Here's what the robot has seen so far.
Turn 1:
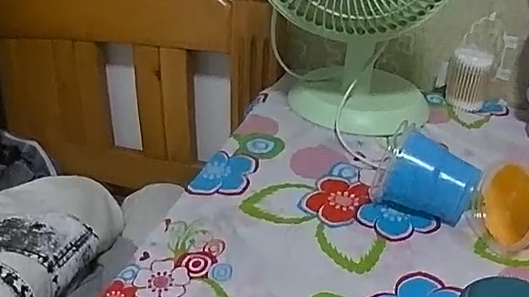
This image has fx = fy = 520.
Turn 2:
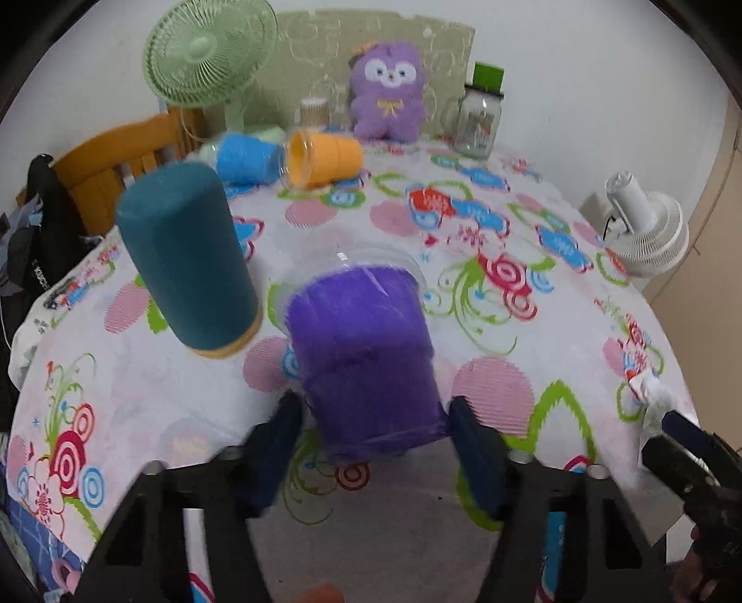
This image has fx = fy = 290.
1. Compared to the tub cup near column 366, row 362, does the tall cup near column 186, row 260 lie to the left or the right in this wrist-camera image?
Left
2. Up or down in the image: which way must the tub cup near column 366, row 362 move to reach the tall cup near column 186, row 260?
Up
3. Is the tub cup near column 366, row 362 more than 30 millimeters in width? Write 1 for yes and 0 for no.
1
